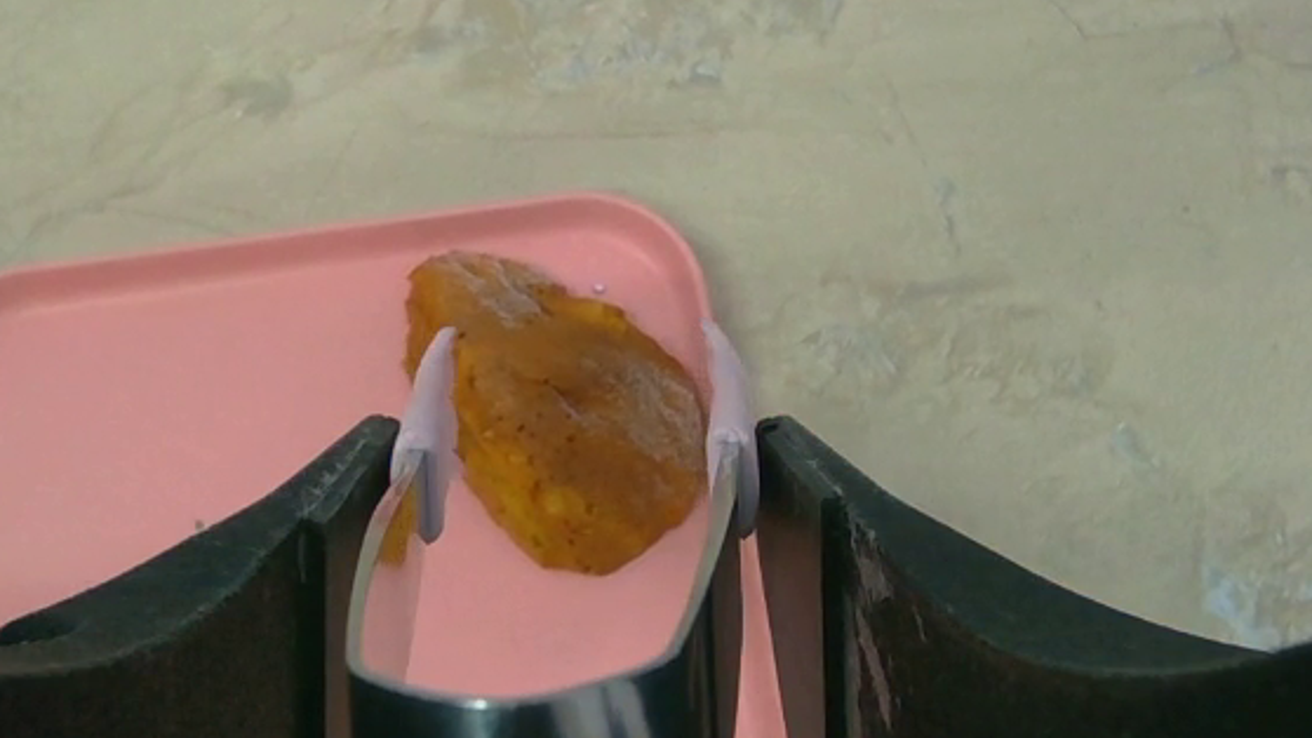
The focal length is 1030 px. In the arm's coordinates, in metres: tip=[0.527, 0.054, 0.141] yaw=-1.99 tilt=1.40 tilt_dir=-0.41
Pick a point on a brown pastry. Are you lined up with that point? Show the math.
Brown pastry: pixel (574, 393)
Spot straight below the gripper: (612, 621)
Gap right in the picture ≈ -0.007 m
Gap up in the picture ≈ 0.048 m
Picture right, in the arm's axes = (cos(yaw), sin(yaw)) = (cos(-1.99), sin(-1.99)) = (-0.407, -0.913)
Picture up, in the arm's axes = (-sin(yaw), cos(yaw)) = (0.913, -0.407)
Move = gap right · picture right + gap up · picture up = -0.007 · (-0.407, -0.913) + 0.048 · (0.913, -0.407) = (0.047, -0.013) m
New position = tip + move = (0.527, 0.054) + (0.047, -0.013) = (0.574, 0.041) m
Distance to move = √(0.047² + (-0.013)²) = 0.049 m
Lined up (within 0.02 m)? 0.049 ≥ 0.02, so no
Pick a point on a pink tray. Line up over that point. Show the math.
Pink tray: pixel (125, 388)
Spot straight below the gripper: (612, 621)
Gap right in the picture ≈ -0.132 m
Gap up in the picture ≈ 0.063 m
Picture right, in the arm's axes = (cos(yaw), sin(yaw)) = (cos(-1.99), sin(-1.99)) = (-0.407, -0.913)
Picture up, in the arm's axes = (-sin(yaw), cos(yaw)) = (0.913, -0.407)
Move = gap right · picture right + gap up · picture up = -0.132 · (-0.407, -0.913) + 0.063 · (0.913, -0.407) = (0.111, 0.095) m
New position = tip + move = (0.527, 0.054) + (0.111, 0.095) = (0.638, 0.149) m
Distance to move = √(0.111² + 0.095²) = 0.146 m
Lined up already (within 0.02 m)? 0.146 ≥ 0.02, so no
